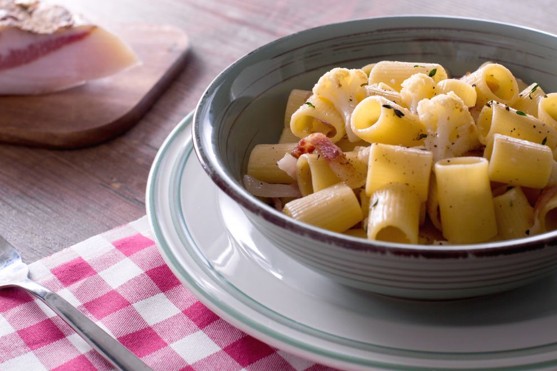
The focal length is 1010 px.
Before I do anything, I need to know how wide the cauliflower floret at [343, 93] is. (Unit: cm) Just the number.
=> 2.0
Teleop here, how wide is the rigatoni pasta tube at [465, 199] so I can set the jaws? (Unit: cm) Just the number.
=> 1.8
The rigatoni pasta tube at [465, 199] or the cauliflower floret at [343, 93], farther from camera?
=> cauliflower floret
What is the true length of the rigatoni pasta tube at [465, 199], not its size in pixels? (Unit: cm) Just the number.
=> 2.9
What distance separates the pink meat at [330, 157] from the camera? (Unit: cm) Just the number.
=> 35.9
